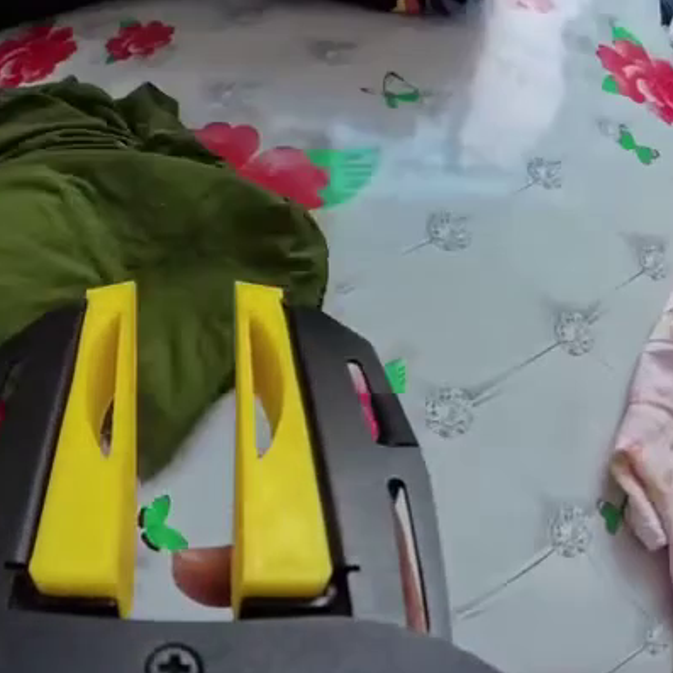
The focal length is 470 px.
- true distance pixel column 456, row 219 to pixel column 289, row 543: 35 centimeters
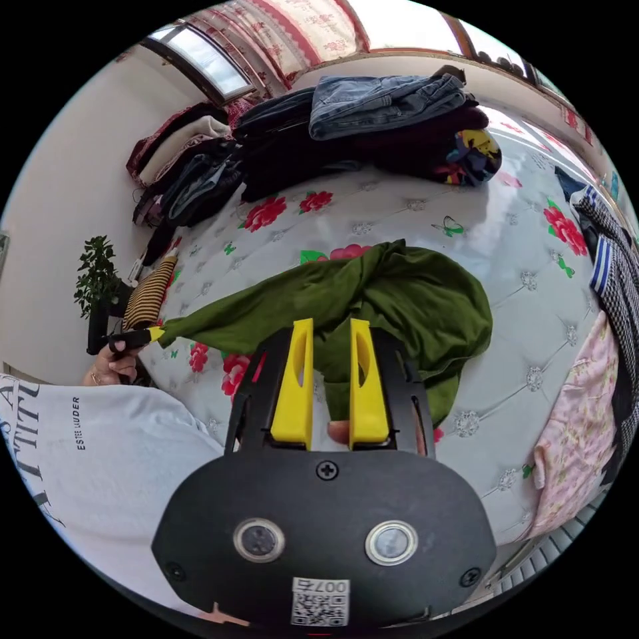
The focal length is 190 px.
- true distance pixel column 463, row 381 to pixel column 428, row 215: 28 centimeters
